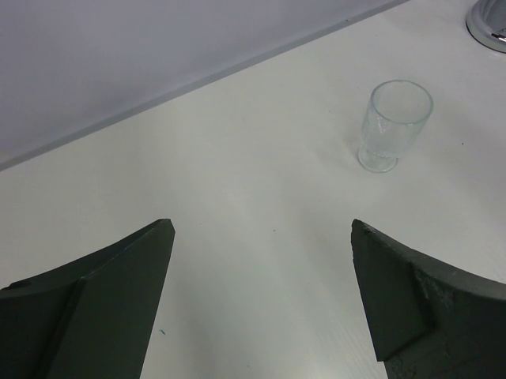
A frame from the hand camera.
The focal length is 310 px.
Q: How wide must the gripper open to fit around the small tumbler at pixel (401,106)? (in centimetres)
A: 6.5 centimetres.
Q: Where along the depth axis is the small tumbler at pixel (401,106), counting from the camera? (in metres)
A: 0.378 metres.
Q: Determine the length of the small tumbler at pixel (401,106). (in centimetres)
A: 12.4 centimetres.
